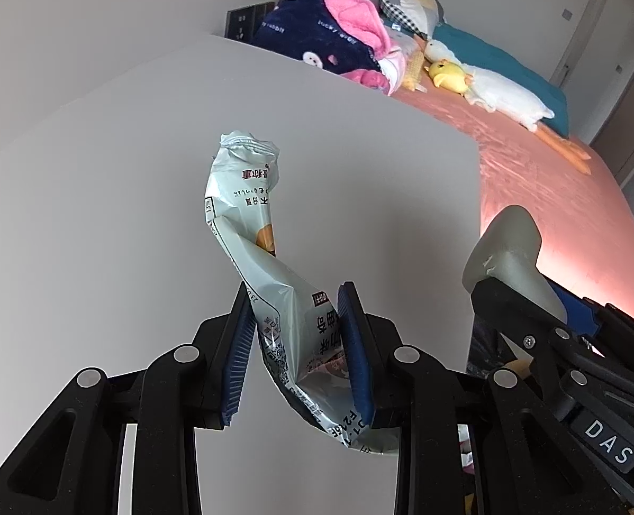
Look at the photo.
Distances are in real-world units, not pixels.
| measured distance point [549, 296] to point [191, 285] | 8 in |
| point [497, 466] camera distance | 2 in |
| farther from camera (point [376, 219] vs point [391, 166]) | Point [391, 166] |
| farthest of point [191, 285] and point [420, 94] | Point [420, 94] |
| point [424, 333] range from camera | 9 in |
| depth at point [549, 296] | 5 in |
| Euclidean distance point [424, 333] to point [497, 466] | 7 in |
